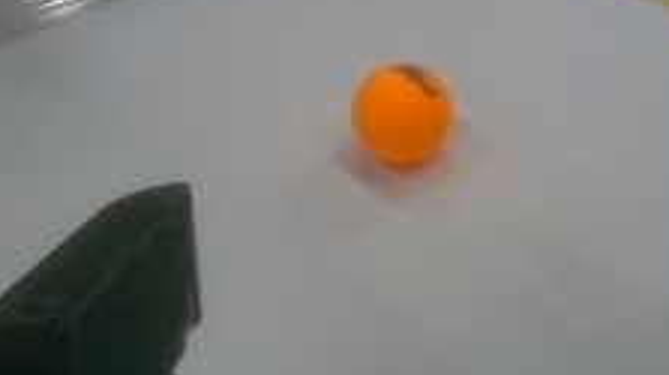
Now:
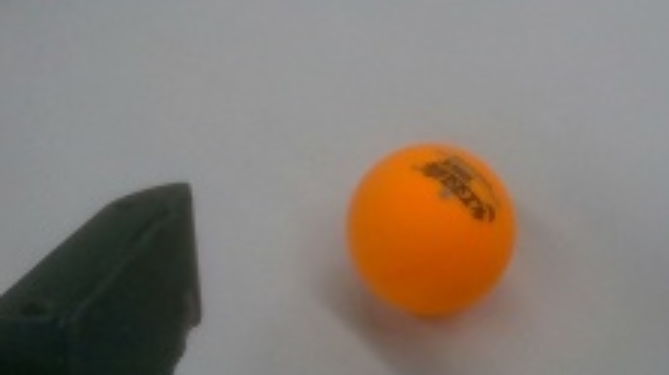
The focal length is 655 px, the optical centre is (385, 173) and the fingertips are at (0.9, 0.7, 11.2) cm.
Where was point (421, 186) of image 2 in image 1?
[394, 79]
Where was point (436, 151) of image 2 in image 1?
[403, 62]
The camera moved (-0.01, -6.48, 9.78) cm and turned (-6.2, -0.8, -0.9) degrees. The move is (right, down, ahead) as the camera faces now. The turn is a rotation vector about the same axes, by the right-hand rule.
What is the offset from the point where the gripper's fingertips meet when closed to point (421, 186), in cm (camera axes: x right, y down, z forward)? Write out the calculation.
Match in image 1: (394, 79)
Lens distortion: small
Without the rotation = (394, 79) rotated by (6.2, 0.8, 0.9) degrees = (406, 5)
Disparity in y = 5 - 186 = -181 px
Pixels from centre = 5 - 173 = -168 px
Depth = (focal length * move down - pixels from centre * move ahead) / disparity = (655 * (-6.48) - (-168) * 9.78) / (-181) = (-4244.4 - (-1643.04)) / (-181) = -2601.36 / (-181) = 14.4 cm
Right of the camera = (x - centre x) * depth / focal length = (421 - 385) * 14.4 / 655 = 0.8 cm
Down from the camera = (y - centre y) * depth / focal length = (186 - 173) * 14.4 / 655 = 0.3 cm
Offset = (right, down, depth) - fingertips = (0.8, 0.3, 14.4) - (0.9, 0.7, 11.2) = (-0.1, -0.4, 3.2) cm
Is that point where the fingertips would close? no
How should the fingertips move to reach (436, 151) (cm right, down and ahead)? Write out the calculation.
Match in image 1: (403, 62)
Lens distortion: small
Without the rotation = (403, 62) rotated by (6.2, 0.8, 0.9) degrees = (415, -12)
Disparity in y = -12 - 151 = -163 px
Pixels from centre = -12 - 173 = -185 px
Depth = (focal length * move down - pixels from centre * move ahead) / disparity = (655 * (-6.48) - (-185) * 9.78) / (-163) = (-4244.4 - (-1809.3)) / (-163) = -2435.1 / (-163) = 14.9 cm
Right of the camera = (x - centre x) * depth / focal length = (436 - 385) * 14.9 / 655 = 1.2 cm
Down from the camera = (y - centre y) * depth / focal length = (151 - 173) * 14.9 / 655 = -0.5 cm
Offset = (right, down, depth) - fingertips = (1.2, -0.5, 14.9) - (0.9, 0.7, 11.2) = (0.3, -1.2, 3.7) cm
Is that point where the fingertips would close? no
